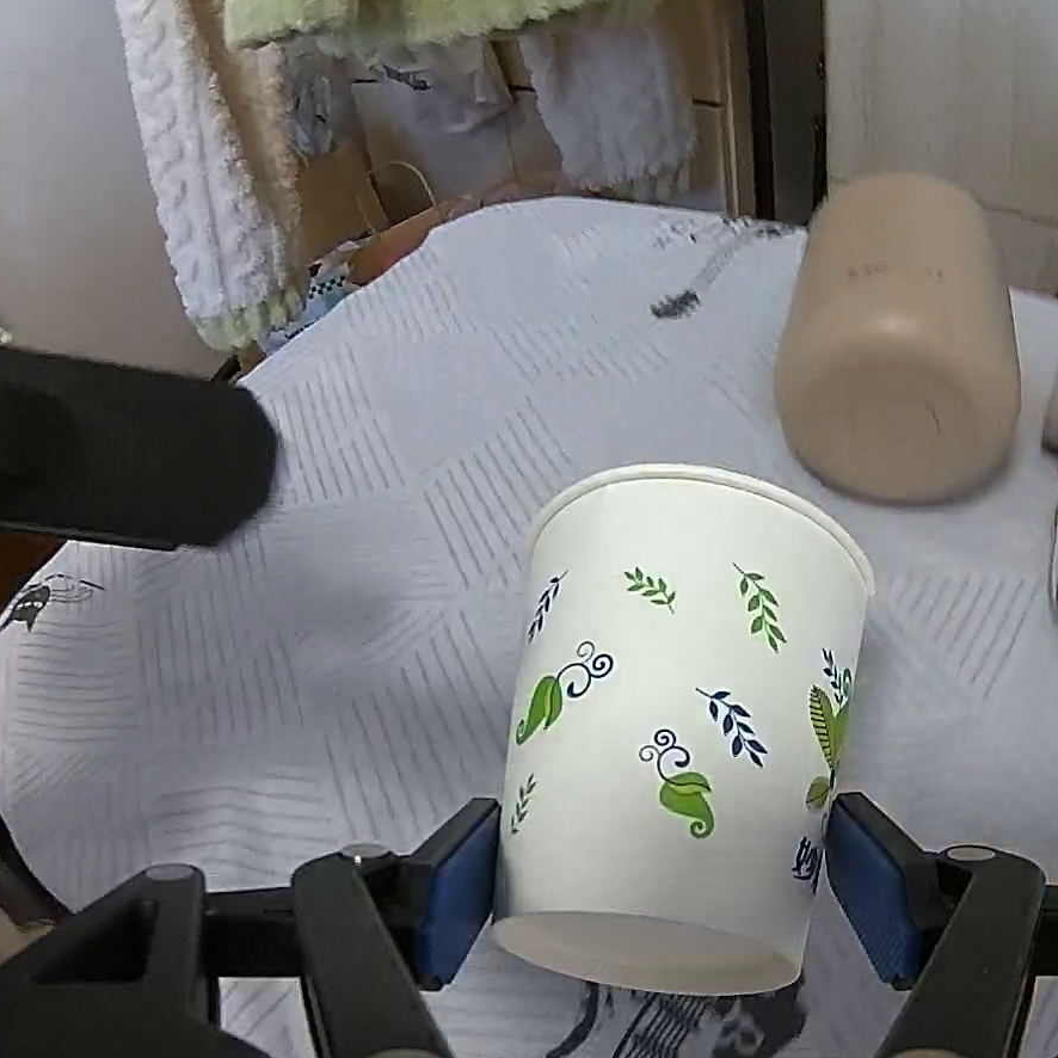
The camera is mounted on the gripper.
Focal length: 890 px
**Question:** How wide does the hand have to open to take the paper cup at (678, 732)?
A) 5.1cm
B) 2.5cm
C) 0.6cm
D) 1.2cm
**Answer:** A

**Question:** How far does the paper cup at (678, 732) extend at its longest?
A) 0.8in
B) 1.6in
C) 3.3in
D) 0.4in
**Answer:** C

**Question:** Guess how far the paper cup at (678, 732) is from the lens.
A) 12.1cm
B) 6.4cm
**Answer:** A

